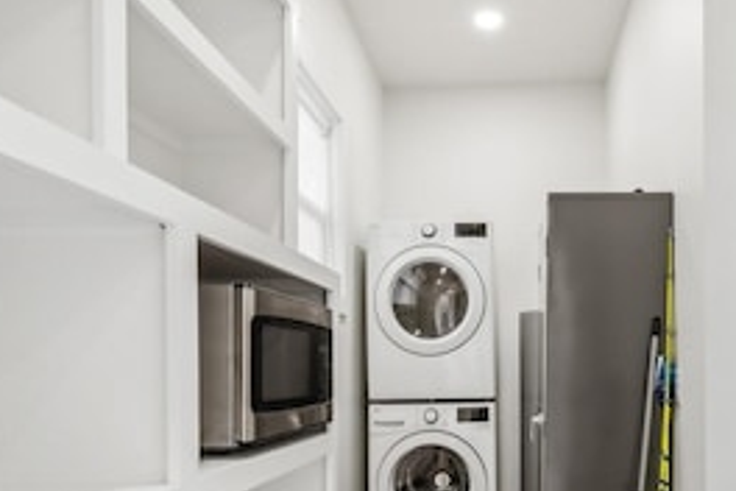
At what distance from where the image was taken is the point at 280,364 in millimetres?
1498

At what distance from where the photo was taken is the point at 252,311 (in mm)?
1352

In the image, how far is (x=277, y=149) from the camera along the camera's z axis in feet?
6.15

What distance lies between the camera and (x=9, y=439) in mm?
1085

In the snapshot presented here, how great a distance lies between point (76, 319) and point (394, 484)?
115 inches

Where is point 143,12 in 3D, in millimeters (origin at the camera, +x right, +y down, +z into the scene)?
(-300, -316, 1181)

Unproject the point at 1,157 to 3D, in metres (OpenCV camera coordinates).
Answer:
(-0.33, -0.07, 0.78)

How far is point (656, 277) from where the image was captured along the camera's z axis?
2.51 meters

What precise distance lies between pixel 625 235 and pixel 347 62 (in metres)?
1.82

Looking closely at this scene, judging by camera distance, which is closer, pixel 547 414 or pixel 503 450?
pixel 547 414

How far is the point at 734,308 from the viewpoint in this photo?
983 millimetres

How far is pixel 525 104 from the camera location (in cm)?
458

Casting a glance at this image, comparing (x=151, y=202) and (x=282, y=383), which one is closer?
(x=151, y=202)

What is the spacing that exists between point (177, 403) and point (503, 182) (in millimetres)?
3686

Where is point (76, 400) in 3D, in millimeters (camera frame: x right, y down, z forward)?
(-380, 215, 1065)

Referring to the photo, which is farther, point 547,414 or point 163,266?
point 547,414

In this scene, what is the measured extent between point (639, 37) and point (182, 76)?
2508mm

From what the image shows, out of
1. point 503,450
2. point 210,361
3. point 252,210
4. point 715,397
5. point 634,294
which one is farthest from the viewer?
point 503,450

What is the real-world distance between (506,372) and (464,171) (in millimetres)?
1233

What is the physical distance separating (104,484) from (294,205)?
3.11ft

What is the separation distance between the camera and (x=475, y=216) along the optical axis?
178 inches

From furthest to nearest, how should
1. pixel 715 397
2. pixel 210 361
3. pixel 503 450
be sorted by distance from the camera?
pixel 503 450, pixel 210 361, pixel 715 397

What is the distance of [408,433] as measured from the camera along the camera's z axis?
3751mm
